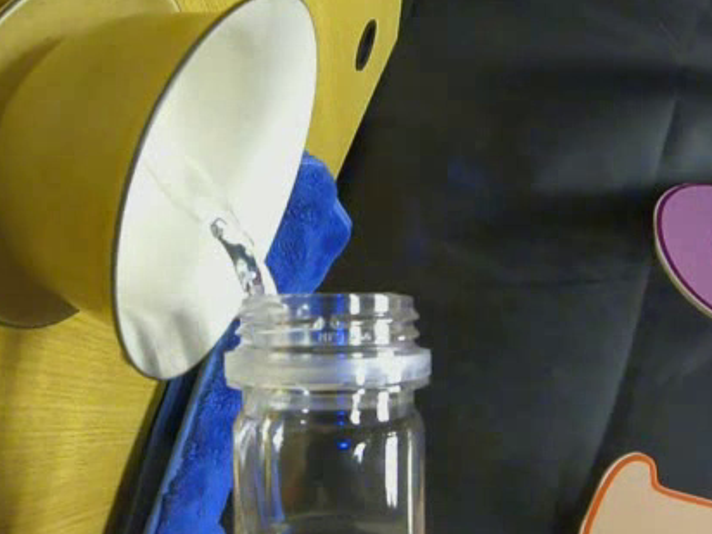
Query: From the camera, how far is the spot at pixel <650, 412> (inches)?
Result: 18.8 inches, roughly.
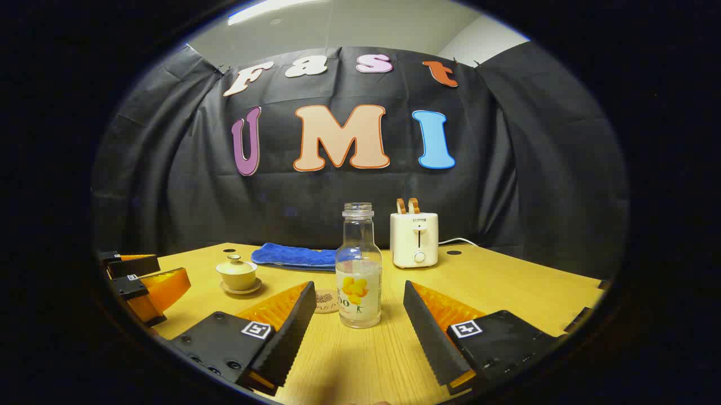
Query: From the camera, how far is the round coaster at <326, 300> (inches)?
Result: 11.3 inches, roughly.
